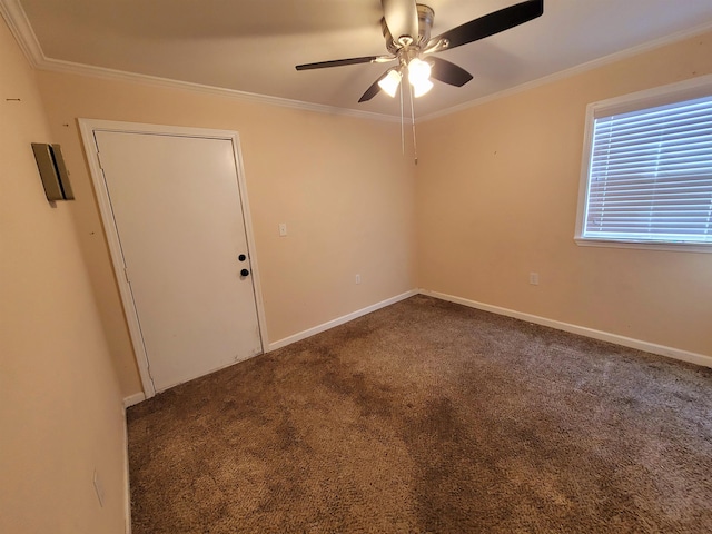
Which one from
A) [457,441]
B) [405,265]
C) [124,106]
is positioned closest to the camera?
[457,441]

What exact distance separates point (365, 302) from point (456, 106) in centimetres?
249

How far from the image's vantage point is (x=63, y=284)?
1391 mm

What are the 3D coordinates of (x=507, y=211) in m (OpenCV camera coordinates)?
(1.62, -0.59, 3.17)

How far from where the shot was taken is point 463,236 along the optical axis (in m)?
3.63

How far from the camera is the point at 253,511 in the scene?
144cm

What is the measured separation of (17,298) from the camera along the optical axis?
2.86ft

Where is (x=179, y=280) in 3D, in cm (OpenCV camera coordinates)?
(-143, 11, 241)

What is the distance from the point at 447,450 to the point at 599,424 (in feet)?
3.18

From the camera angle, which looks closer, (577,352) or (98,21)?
(98,21)

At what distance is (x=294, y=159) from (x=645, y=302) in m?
3.31

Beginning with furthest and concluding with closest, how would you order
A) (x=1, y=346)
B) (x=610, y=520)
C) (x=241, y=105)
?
(x=241, y=105) > (x=610, y=520) > (x=1, y=346)

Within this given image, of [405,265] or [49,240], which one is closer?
[49,240]

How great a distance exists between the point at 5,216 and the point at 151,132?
156cm

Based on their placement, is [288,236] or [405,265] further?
[405,265]

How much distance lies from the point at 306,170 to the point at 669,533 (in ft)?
10.6

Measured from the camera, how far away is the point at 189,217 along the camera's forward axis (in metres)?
2.38

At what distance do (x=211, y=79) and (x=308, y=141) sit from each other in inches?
37.8

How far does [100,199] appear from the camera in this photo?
6.69ft

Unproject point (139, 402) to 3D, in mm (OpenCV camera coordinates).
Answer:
(-1677, 1048, 2299)

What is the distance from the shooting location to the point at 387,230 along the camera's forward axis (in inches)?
151

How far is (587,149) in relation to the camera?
8.38ft

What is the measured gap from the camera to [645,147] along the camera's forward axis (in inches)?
91.1
